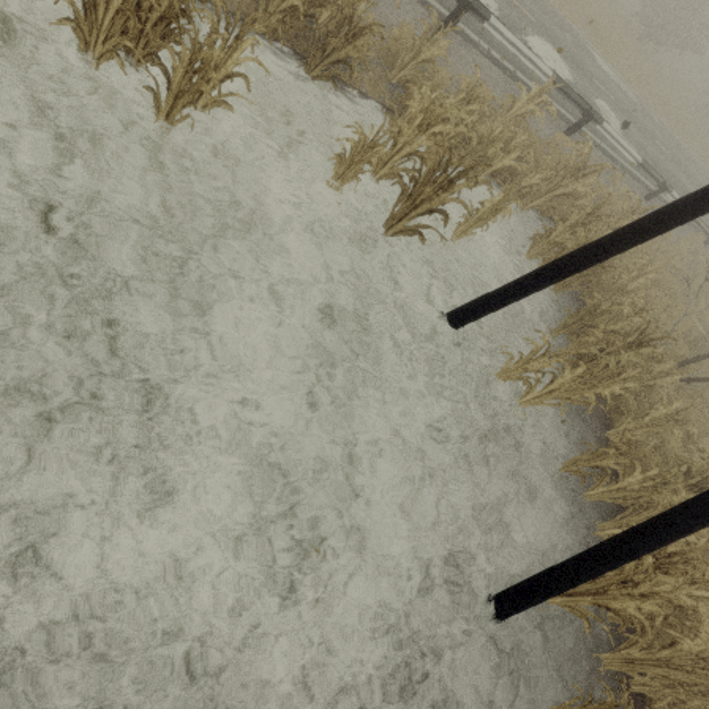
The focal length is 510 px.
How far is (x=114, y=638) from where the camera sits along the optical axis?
3917 millimetres

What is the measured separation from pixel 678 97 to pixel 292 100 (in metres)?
32.9

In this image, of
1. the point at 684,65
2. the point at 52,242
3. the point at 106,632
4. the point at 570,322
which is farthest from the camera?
the point at 684,65

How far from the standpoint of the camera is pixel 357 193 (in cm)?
745

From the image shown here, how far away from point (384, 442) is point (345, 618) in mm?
1855

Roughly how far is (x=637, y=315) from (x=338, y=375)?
5.71m

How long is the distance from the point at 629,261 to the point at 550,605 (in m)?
8.80

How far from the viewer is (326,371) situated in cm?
589

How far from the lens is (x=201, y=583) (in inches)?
172

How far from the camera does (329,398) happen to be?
19.0 ft

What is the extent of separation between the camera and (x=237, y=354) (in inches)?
210

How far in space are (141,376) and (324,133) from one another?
474cm

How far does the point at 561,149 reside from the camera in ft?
41.6

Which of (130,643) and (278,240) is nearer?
(130,643)

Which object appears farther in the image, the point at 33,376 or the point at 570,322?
the point at 570,322

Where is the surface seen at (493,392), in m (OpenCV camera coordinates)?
(2.13, 0.56, 7.54)

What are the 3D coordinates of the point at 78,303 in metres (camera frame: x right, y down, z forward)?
(-2.38, -0.45, 4.63)

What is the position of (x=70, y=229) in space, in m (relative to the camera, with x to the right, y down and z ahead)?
(-2.57, -1.15, 4.83)

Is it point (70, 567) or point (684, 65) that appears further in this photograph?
point (684, 65)

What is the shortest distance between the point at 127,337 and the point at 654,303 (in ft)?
40.1

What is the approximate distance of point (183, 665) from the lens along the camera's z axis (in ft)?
13.4

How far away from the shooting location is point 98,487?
4210 mm

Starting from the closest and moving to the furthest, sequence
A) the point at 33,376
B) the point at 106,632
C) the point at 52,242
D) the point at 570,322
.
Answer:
the point at 106,632 < the point at 33,376 < the point at 52,242 < the point at 570,322
